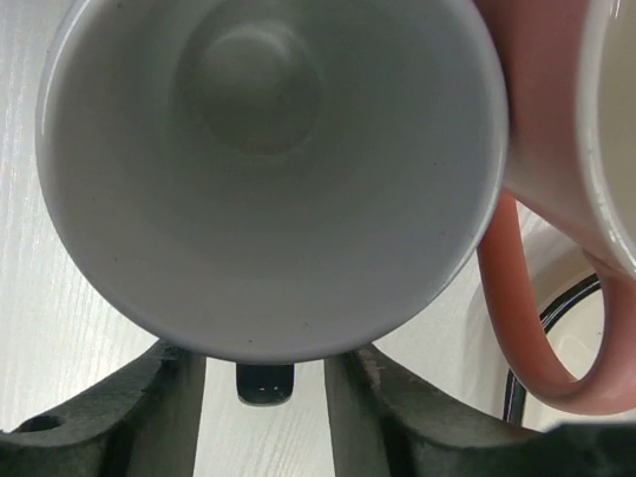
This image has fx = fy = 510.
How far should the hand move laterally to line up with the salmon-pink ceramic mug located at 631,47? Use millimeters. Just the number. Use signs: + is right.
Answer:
100
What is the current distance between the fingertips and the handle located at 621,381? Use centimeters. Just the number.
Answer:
8.8
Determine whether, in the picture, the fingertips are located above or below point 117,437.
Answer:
above
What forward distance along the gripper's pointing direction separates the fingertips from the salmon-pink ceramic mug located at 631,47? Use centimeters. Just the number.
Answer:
4.9
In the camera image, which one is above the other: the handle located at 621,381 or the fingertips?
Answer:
the fingertips
